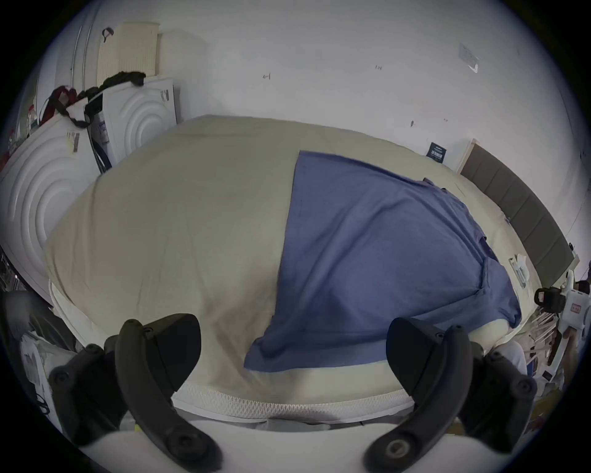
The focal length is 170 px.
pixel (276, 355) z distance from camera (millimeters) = 151
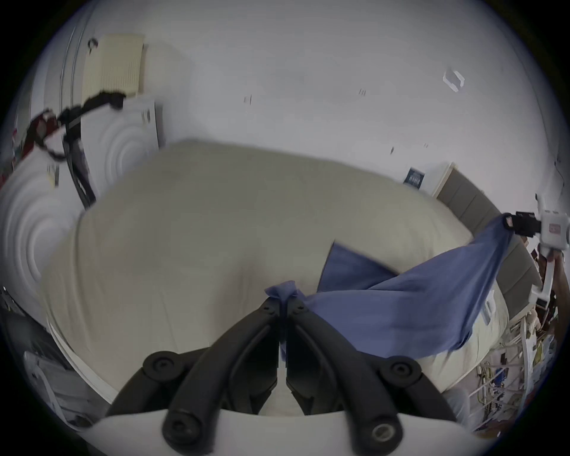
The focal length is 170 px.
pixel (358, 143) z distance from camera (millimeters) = 913
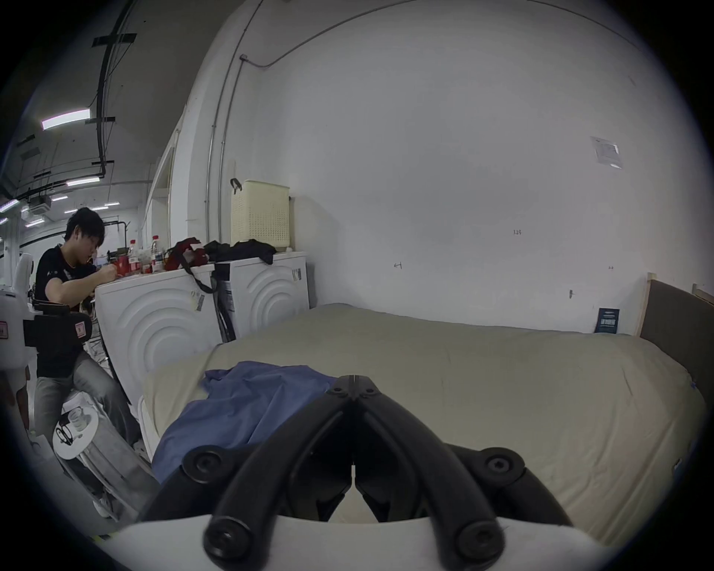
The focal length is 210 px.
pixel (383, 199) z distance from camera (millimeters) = 1139
